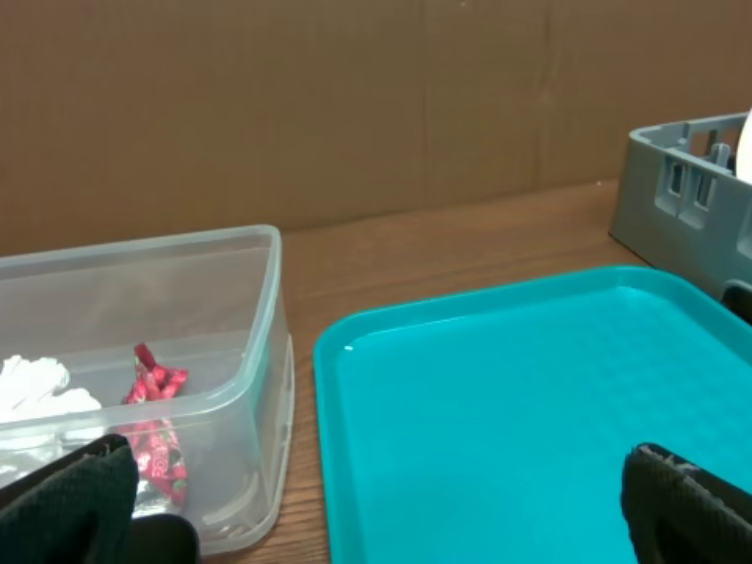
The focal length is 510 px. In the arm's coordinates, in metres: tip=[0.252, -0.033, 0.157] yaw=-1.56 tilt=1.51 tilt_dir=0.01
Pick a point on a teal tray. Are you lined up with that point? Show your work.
Teal tray: pixel (497, 389)
Spot straight below the gripper: below the picture
Offset right in the picture ~ 0.066 m
Offset up in the picture ~ 0.198 m
Picture right, in the arm's axes = (cos(yaw), sin(yaw)) = (cos(-1.56), sin(-1.56)) = (0.011, -1.000)
Picture up, in the arm's axes = (-sin(yaw), cos(yaw)) = (1.000, 0.011)
Move = offset right * picture right + offset up * picture up = 0.066 * (0.011, -1.000) + 0.198 * (1.000, 0.011) = (0.199, -0.064) m
Goal = tip + move = (0.252, -0.033) + (0.199, -0.064) = (0.451, -0.097) m
Distance to move = sqrt(0.199**2 + (-0.064)**2) = 0.209 m
Lined up (within 0.02 m)? 0.209 >= 0.02, so no
